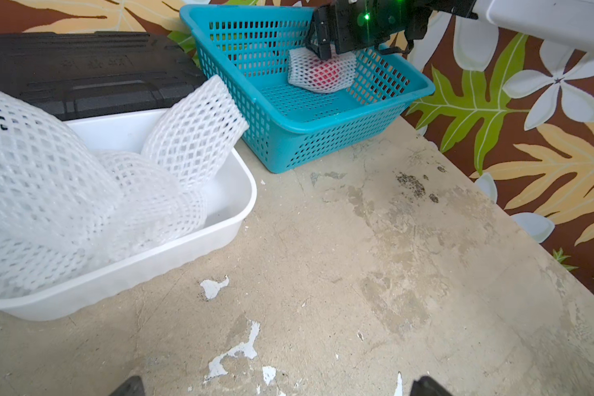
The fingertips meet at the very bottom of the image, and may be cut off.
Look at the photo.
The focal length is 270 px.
Query: Which way should you move, and how far in each direction, so you point directly at the teal basket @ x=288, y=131?
Result: right: 1 centimetre / up: 5 centimetres
Query: If the gripper moves 10 centimetres in the direction it points, is it still short of the teal basket, or not? (Y/N)
Result: Y
